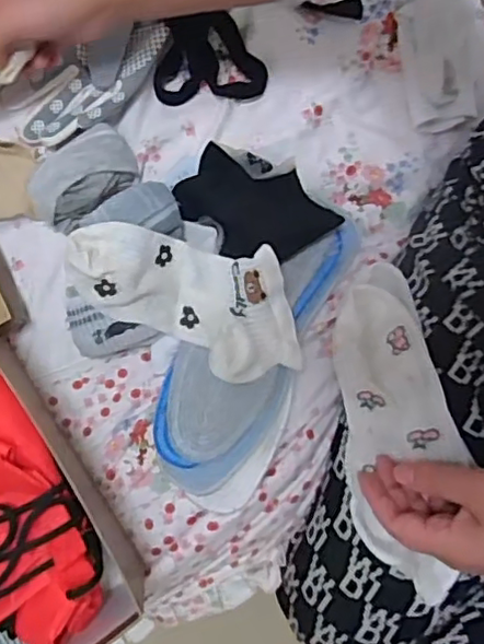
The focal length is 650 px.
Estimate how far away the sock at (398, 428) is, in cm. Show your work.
Endpoints: (385, 262), (428, 607)
Real size ≈ 25.3 cm
Size in the image = √((428 − 385)² + (607 − 262)²) = 348 px
Depth = focal length × real size ÷ size in the image = 650 × 25.3 ÷ 348 = 47.3 cm
